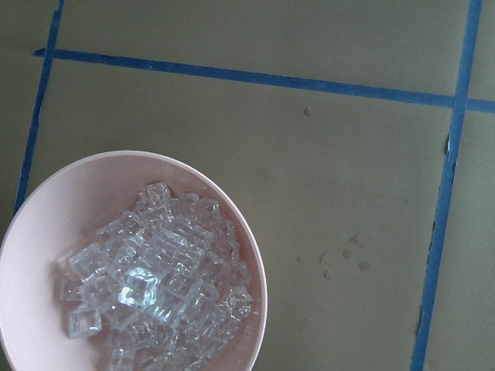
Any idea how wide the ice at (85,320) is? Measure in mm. approx. 28 mm
